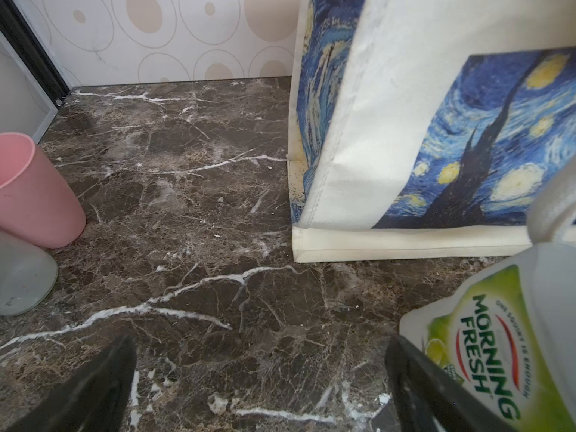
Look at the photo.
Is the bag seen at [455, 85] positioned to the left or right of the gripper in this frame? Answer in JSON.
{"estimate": "right"}
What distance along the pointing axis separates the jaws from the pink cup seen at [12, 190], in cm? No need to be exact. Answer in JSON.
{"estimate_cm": 13}
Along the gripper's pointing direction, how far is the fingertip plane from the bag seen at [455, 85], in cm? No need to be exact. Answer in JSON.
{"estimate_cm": 8}
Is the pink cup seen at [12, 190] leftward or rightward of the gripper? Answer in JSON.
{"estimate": "left"}
